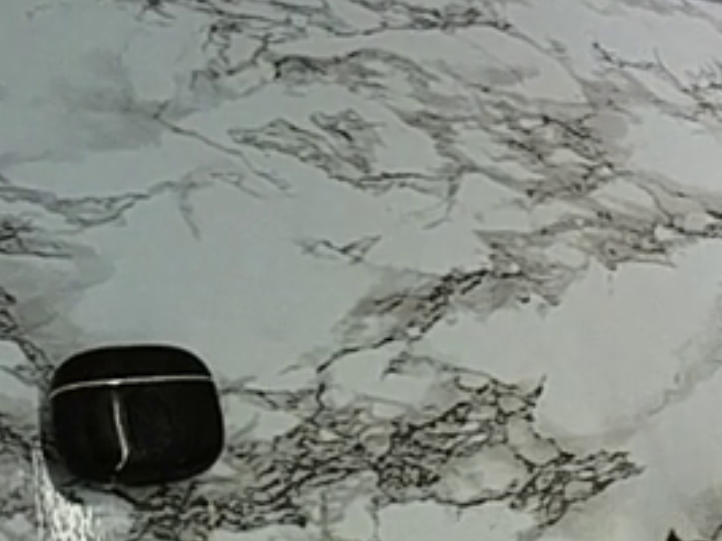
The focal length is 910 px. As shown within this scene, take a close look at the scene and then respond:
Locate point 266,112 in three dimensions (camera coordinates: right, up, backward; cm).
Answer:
(-4.0, 6.7, -38.4)

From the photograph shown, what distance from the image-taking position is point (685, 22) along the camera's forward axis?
1.924ft

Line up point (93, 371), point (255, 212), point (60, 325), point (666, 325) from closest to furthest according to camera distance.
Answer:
point (93, 371) → point (60, 325) → point (255, 212) → point (666, 325)

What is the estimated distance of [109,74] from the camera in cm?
35.8

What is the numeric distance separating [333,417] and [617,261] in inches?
6.96

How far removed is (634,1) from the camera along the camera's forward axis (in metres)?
0.569

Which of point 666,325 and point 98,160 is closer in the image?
point 98,160

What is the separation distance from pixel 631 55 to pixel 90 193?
349 millimetres

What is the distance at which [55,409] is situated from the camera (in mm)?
265

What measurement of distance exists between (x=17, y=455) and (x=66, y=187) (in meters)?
0.105

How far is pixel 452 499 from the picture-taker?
32.5 centimetres

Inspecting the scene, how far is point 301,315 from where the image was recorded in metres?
0.339

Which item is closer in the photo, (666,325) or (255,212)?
(255,212)

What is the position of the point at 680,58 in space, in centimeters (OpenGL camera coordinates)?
(20.9, 13.1, -55.6)

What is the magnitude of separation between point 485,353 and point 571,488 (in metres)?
0.065

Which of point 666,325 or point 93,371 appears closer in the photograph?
point 93,371

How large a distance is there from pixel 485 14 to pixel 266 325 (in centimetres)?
24.8

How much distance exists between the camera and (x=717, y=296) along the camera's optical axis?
446 millimetres

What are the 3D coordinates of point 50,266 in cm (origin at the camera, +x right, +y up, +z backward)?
(-10.7, 0.0, -30.4)

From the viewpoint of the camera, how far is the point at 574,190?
44.0 centimetres

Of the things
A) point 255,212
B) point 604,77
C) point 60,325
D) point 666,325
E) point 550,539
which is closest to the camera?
point 60,325

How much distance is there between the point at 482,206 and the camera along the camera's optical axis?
40.8 centimetres

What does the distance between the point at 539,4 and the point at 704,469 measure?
0.285m
